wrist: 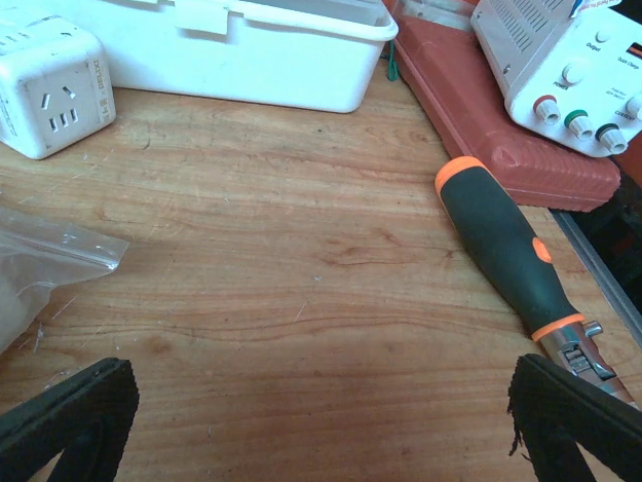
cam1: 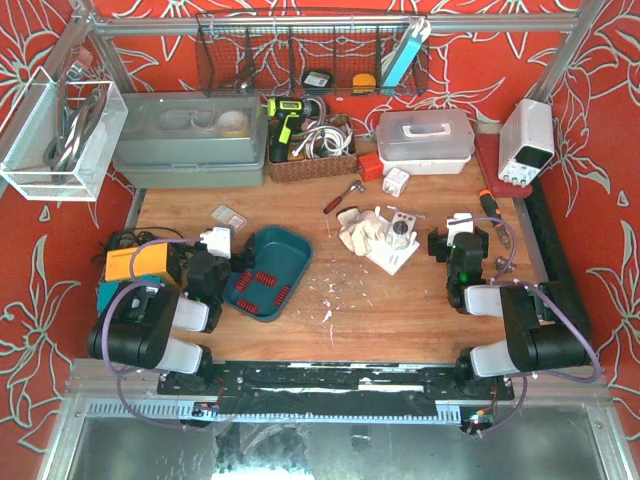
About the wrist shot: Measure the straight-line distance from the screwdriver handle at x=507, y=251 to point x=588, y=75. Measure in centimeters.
approx 13.0 centimetres

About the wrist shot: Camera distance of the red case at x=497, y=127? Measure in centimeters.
Roughly 27.6 centimetres.

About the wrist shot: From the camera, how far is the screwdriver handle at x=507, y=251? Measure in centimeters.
21.9 centimetres.

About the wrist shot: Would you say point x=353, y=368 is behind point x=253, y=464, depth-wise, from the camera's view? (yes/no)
Yes

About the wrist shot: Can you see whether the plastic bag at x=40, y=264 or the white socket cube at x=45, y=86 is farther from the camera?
the white socket cube

